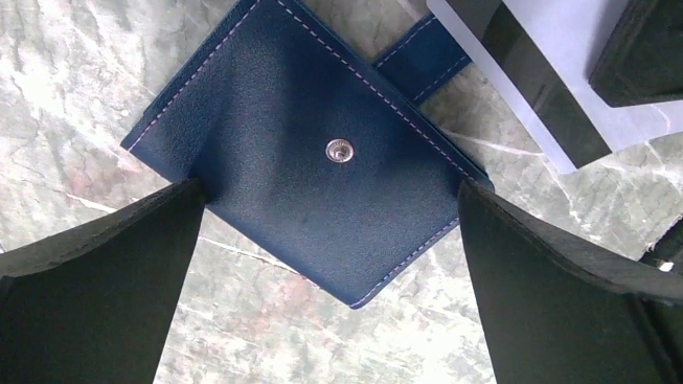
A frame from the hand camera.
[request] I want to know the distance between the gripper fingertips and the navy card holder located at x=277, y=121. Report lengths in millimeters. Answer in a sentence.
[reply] The distance separating the navy card holder from the fingertips is 28 mm.
